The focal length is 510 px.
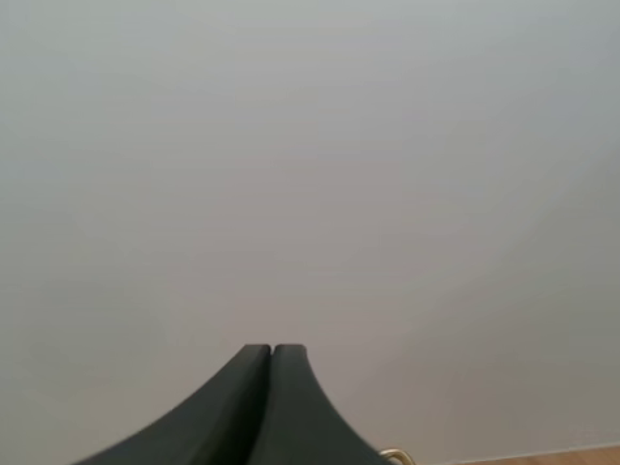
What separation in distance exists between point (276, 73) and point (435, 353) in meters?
0.311

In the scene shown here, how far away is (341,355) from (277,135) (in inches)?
8.94

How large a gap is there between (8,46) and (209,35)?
167 mm

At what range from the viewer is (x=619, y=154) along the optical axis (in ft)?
1.514

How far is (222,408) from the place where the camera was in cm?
8.4

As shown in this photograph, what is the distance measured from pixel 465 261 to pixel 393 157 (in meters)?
0.125

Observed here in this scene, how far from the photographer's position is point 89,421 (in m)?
0.528

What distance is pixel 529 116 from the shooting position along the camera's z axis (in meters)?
0.452

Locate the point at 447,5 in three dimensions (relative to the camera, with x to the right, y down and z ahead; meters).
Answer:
(0.116, -0.192, 0.426)

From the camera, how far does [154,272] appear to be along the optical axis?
0.489 meters

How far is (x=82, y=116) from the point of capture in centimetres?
44.6

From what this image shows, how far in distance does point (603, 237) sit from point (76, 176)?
0.498 meters

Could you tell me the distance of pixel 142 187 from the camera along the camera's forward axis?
0.464m

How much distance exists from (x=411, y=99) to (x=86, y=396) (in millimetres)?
434

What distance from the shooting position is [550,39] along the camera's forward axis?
43.4 cm

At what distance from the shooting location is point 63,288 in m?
0.492

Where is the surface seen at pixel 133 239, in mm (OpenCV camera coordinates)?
(-164, 7, 479)

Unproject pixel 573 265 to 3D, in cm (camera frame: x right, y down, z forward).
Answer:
(25.9, 3.3, 48.7)
